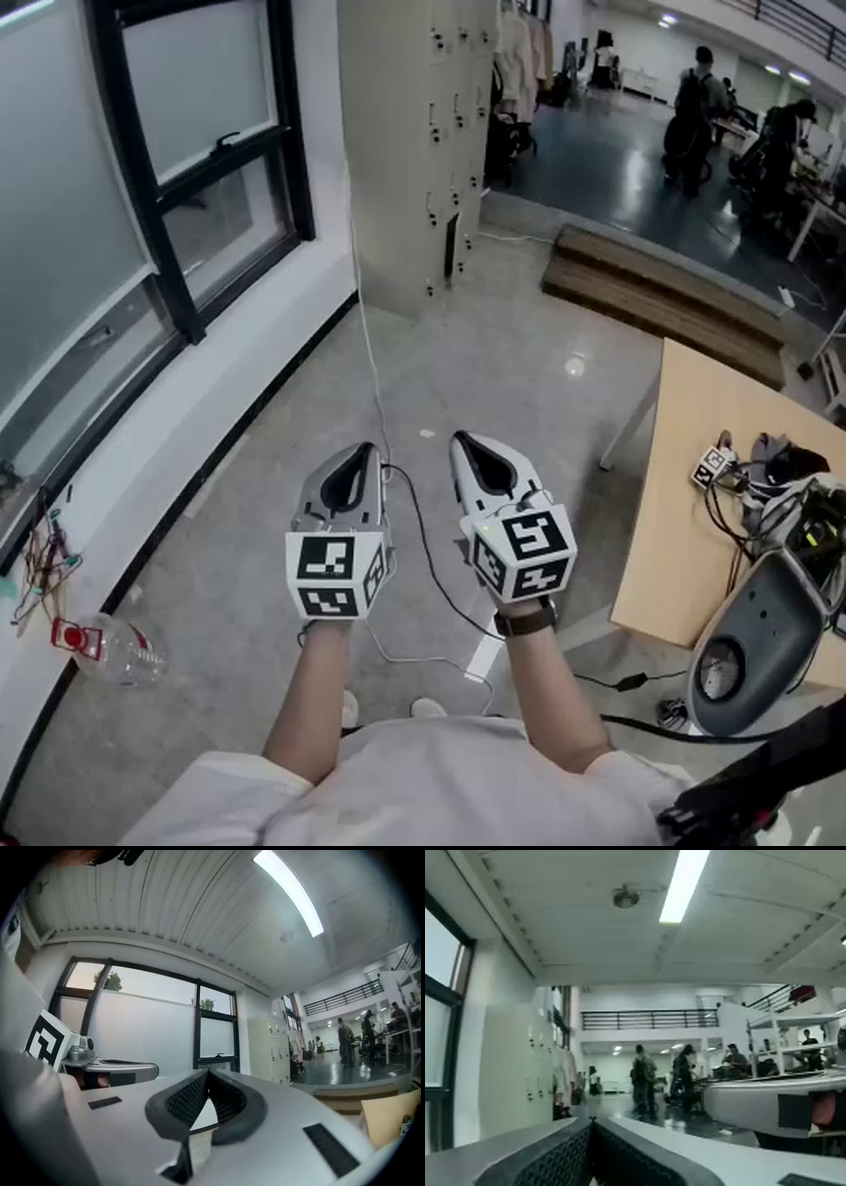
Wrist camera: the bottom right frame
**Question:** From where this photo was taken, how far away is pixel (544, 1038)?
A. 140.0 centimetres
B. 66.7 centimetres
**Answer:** A

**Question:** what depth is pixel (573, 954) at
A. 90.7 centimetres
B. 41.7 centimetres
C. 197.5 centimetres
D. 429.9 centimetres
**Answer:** C

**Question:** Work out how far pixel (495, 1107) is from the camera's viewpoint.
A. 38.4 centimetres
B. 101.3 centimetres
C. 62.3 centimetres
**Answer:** B

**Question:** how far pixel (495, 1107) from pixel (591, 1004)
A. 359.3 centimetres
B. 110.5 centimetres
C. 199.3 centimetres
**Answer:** C

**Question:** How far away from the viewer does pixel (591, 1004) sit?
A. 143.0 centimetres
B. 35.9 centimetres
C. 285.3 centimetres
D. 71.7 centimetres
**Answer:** C

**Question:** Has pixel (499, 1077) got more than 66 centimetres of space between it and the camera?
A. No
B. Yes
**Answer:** B

